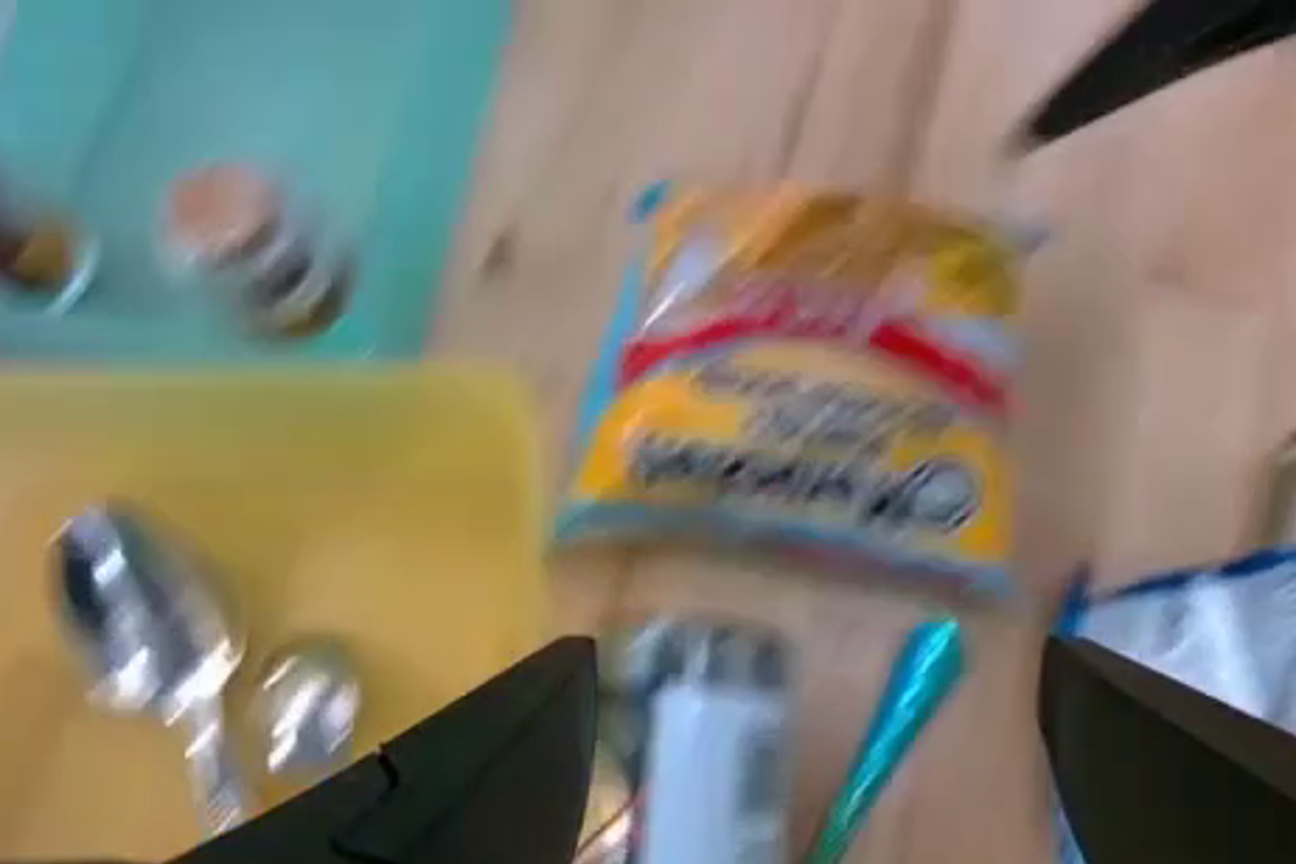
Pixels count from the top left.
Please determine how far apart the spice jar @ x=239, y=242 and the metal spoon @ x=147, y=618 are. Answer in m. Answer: About 0.109 meters
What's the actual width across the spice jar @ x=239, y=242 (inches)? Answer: About 1.2 inches
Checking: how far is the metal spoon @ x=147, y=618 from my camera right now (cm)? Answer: About 25.5 centimeters
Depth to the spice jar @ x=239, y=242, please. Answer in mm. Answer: About 237 millimeters
